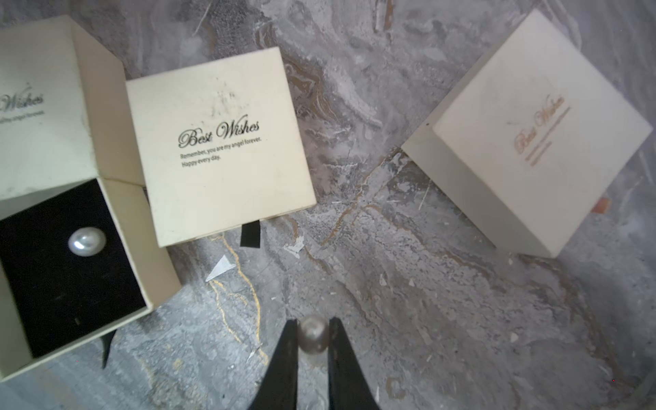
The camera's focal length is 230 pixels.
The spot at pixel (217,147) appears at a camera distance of 11.6 cm.
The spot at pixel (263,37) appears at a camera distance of 15.8 cm.
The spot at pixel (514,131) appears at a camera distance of 12.6 cm.
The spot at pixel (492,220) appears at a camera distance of 14.0 cm.
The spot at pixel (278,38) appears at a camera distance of 15.8 cm.
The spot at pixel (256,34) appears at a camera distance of 15.8 cm.
